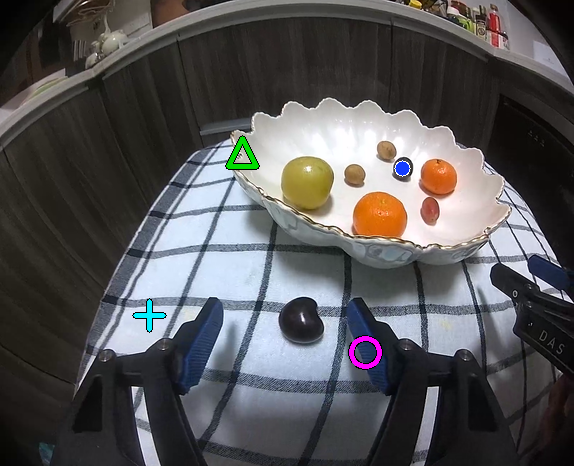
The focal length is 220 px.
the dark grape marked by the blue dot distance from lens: 22 centimetres.
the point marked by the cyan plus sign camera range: 15 centimetres.
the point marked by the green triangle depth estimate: 19 centimetres.
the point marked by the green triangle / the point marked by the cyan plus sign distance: 16 centimetres.
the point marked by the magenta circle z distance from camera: 8 centimetres.
